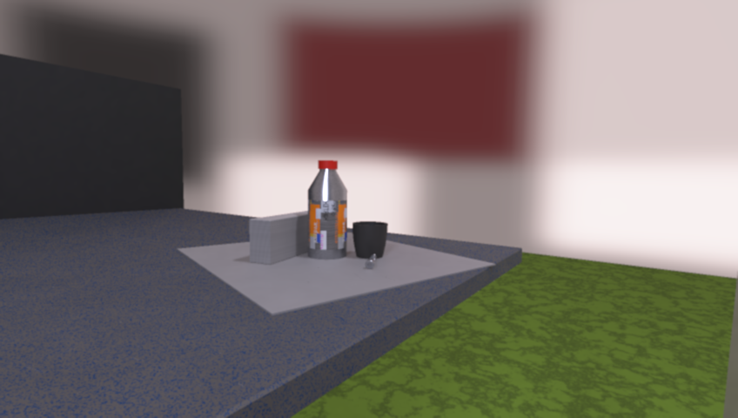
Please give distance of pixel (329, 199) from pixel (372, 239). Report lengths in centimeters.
9
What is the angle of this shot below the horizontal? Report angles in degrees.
5
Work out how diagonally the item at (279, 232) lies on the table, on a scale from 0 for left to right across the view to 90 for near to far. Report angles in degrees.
68
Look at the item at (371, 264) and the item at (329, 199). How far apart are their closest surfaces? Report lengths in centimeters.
5
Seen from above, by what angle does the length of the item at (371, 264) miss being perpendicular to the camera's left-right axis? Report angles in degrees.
7
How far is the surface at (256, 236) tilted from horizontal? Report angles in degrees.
90
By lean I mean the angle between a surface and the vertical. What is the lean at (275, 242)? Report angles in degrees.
0
